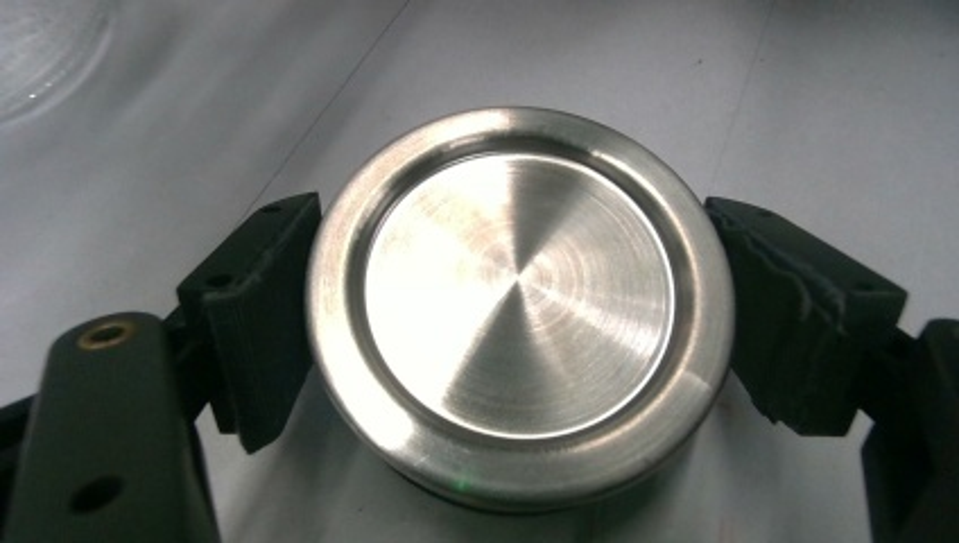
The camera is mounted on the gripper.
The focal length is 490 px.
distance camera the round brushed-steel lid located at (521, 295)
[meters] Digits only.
0.08
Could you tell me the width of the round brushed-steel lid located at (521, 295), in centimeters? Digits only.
7
